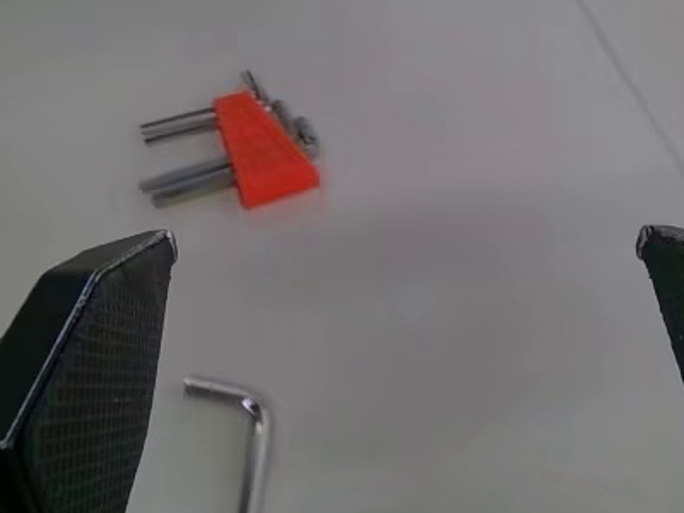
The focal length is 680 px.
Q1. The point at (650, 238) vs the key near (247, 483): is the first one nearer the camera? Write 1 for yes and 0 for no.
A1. 1

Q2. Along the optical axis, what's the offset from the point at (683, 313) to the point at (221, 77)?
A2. 18.1 centimeters.

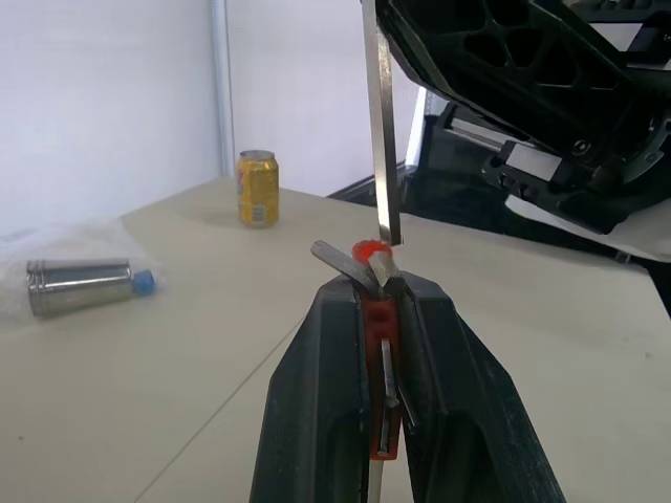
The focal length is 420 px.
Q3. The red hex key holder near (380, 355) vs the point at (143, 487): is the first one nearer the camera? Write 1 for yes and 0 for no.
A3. 1

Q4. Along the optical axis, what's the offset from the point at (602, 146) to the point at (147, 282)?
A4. 36.9 centimeters.

